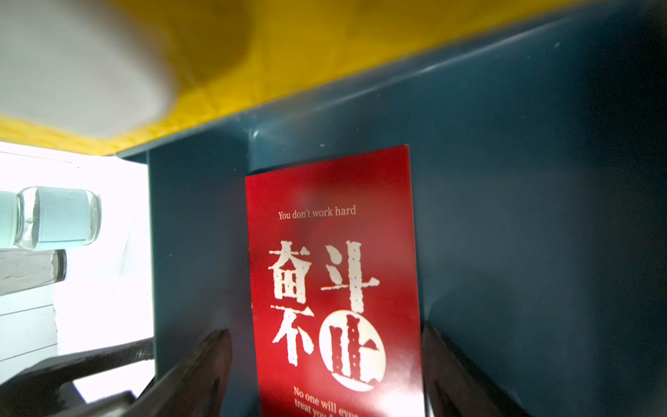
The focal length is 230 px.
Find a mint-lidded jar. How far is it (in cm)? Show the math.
Location: (59, 213)
Edge pixels: (57, 248), (60, 188)
Span in pixels = √((60 − 57)² + (248 − 188)²) = 60 px
Real span ≈ 7.7 cm
Distance = focal length × real span / span in pixels = 230 × 7.7 / 60 = 29.5 cm
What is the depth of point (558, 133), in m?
0.07
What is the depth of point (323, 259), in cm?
11.6
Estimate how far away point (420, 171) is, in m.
0.10
